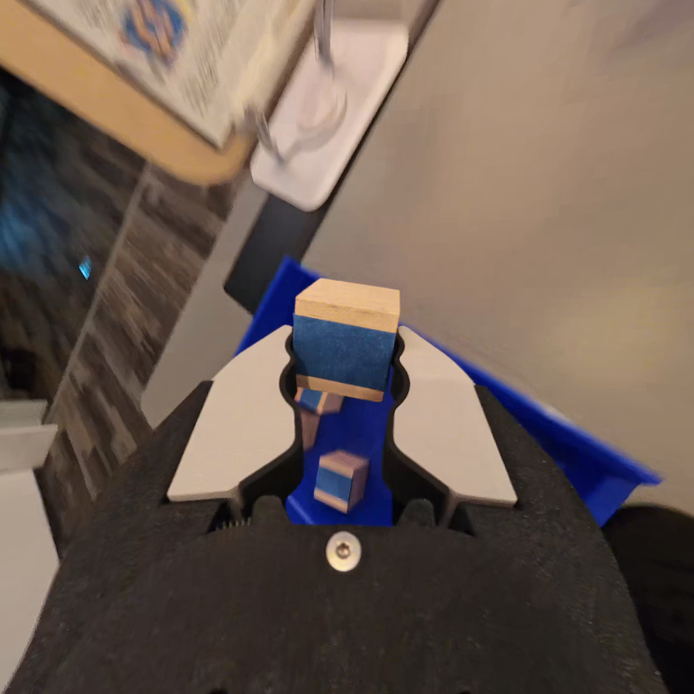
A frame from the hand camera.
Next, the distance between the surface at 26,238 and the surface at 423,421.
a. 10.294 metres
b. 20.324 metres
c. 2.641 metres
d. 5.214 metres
d.
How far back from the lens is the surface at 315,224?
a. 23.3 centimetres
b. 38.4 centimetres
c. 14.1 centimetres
b.
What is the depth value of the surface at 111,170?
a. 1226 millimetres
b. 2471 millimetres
b.
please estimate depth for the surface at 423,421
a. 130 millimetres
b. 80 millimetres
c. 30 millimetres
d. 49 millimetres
b.
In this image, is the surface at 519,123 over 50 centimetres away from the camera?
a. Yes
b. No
b.
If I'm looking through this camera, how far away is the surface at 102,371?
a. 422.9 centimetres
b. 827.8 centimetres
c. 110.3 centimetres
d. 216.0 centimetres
d.
